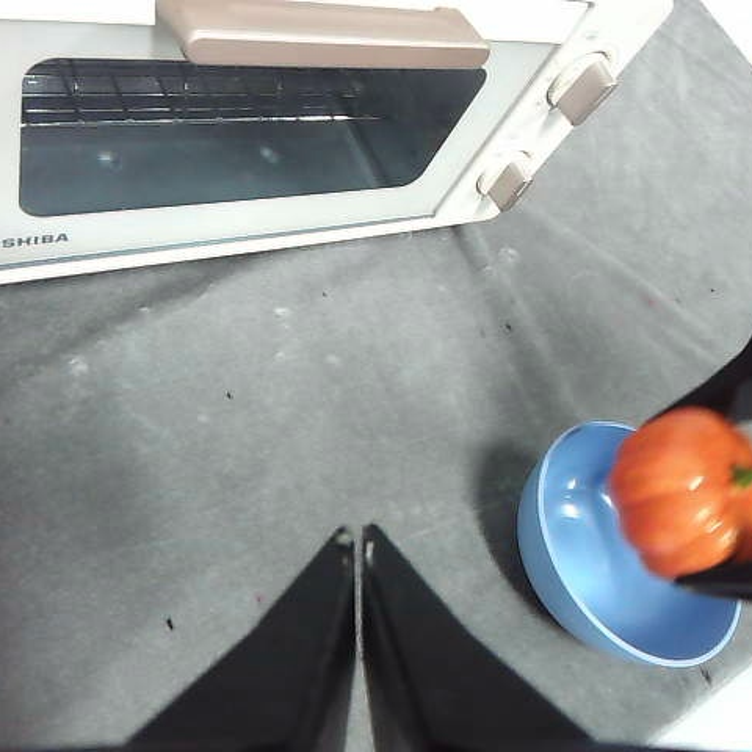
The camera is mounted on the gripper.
- From the hand camera, give the bowl @ (589,578)'s vertical offset from the gripper centerline.
- Down: 19.5 cm
- Check whether the pumpkin @ (697,497) sits less than 9 cm away from the jaw tips. Yes or no?
- No
- How far to the side of the end effector does the bowl @ (589,578) lie?
- Right: 13.8 cm
- How far forward of the tool tip is the bowl @ (589,578), along the tool axis?
- 25.7 cm
